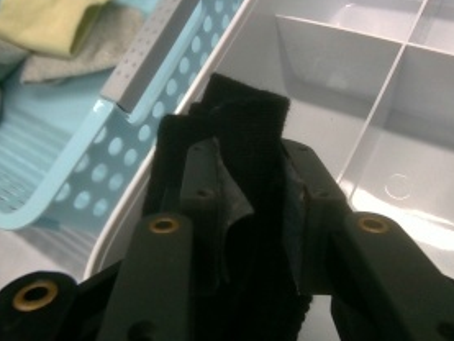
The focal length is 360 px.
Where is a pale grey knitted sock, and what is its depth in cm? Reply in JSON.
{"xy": [118, 22], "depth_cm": 27.1}
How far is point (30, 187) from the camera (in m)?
0.247
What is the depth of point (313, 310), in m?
0.164
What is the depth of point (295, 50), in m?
0.184
